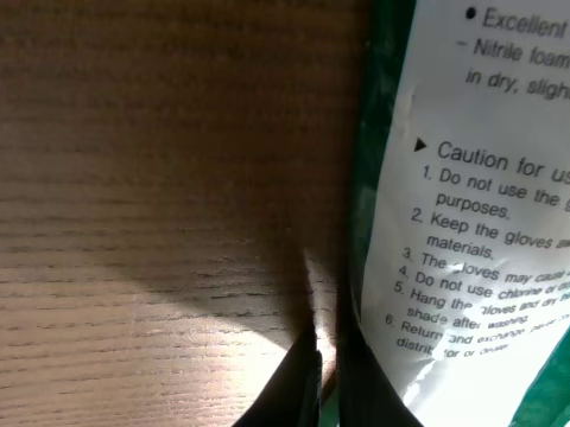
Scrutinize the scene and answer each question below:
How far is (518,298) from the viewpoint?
0.07 metres

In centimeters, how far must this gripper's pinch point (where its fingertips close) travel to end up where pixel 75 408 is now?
6.2

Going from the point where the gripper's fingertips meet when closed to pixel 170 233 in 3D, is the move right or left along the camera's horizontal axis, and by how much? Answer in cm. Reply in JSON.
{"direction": "left", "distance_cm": 3.0}

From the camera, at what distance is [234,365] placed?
96 millimetres

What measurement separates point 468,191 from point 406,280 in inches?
0.79

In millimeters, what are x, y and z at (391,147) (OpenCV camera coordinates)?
(17, -10, 59)

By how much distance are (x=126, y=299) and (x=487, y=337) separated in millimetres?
73

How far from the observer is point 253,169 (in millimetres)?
68

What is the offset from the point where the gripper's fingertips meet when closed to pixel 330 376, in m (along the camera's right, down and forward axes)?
(0.003, 0.008, 0.003)

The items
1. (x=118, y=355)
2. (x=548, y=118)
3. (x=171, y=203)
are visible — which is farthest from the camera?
(x=118, y=355)

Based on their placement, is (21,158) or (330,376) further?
(330,376)

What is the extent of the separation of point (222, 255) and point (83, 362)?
0.04 m

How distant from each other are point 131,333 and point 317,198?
0.05 meters

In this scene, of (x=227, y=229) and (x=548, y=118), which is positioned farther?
(x=227, y=229)

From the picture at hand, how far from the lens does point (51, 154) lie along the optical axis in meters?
0.06

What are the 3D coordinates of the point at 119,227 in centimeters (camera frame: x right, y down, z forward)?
(-2.9, 0.2, 7.2)

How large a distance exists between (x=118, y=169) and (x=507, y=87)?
6.1 centimetres

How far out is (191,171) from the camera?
2.65 inches

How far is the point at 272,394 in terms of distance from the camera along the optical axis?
2.50 inches

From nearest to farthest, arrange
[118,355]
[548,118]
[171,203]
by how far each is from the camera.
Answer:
[548,118] → [171,203] → [118,355]

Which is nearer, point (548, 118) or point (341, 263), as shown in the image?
point (548, 118)

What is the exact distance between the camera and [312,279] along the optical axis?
83 millimetres

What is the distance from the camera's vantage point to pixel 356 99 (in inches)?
2.45

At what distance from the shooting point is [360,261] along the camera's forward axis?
7.3 cm

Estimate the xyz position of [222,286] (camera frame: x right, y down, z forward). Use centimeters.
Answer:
(-1.3, 1.5, 8.2)

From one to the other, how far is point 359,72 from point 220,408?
92 mm
